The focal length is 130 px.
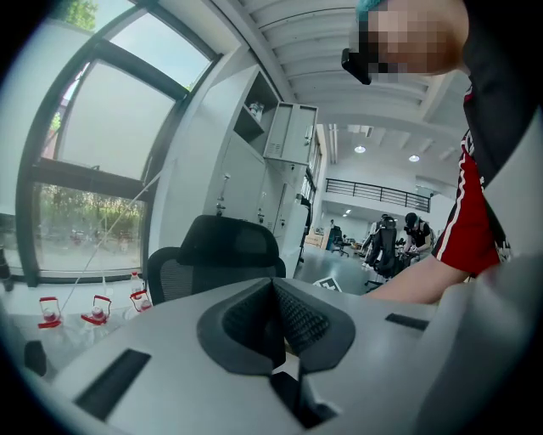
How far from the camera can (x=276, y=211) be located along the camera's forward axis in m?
0.96

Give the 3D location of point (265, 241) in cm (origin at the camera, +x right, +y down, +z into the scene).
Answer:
(-2.7, 10.4, 50.2)

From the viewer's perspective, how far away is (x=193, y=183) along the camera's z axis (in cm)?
48.1

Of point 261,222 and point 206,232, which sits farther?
point 261,222

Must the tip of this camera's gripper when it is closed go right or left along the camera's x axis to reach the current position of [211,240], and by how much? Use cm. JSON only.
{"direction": "left", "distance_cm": 19.5}

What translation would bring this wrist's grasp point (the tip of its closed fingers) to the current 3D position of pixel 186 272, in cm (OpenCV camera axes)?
(-28.6, 13.1, 24.3)

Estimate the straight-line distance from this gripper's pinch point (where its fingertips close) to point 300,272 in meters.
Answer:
2.45

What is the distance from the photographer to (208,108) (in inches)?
21.71

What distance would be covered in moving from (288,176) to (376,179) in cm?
634.9

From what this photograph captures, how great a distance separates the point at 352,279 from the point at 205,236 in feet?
9.75

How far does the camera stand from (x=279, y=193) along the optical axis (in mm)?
954

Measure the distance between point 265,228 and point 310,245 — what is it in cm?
495.4

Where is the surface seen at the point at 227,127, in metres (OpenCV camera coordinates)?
(-0.173, -0.348, 0.433)

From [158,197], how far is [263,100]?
973 millimetres

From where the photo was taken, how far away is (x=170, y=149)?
0.73 m

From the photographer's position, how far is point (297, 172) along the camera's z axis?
1.21 meters

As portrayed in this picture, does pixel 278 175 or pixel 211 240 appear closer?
pixel 211 240

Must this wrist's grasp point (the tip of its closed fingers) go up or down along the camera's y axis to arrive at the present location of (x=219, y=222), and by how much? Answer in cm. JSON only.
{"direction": "up", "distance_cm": 3.1}

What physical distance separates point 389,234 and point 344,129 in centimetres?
535.7

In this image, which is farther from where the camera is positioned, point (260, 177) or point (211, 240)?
point (260, 177)

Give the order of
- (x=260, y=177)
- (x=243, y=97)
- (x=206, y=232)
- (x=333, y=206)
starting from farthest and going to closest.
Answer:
(x=333, y=206) > (x=260, y=177) > (x=243, y=97) > (x=206, y=232)

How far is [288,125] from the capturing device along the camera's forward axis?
0.69 meters

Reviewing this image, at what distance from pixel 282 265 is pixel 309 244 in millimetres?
5119

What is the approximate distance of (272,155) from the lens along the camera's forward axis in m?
0.69

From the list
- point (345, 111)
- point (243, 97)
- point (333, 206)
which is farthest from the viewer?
point (333, 206)

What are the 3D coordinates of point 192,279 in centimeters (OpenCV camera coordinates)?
(-26.1, 21.2, 35.6)

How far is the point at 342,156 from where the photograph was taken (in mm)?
5615
